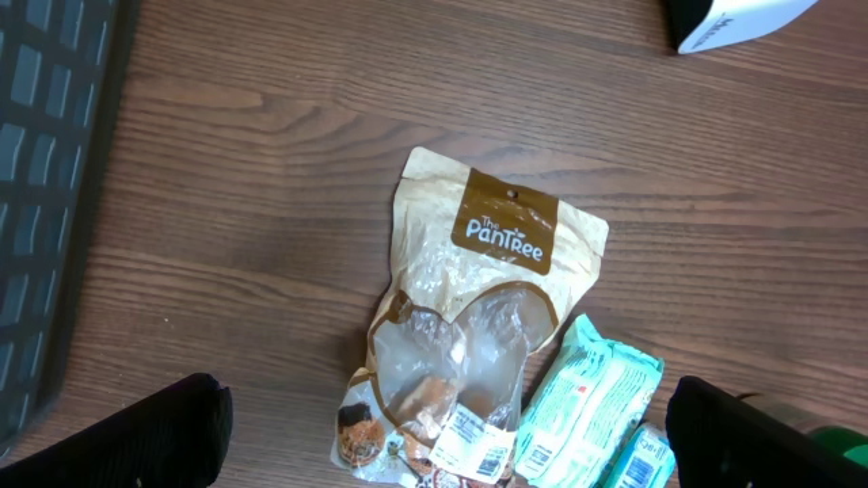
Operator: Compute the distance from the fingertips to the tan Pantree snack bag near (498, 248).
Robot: ~0.197 metres
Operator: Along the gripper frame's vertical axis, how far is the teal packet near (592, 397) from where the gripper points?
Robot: 0.155 metres down
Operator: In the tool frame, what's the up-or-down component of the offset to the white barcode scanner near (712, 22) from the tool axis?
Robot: 0.078 metres up
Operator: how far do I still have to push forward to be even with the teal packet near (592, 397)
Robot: ~0.155 metres
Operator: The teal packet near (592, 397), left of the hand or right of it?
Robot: right
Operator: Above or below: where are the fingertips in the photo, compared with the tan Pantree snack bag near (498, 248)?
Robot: below
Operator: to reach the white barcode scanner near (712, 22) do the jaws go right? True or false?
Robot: true
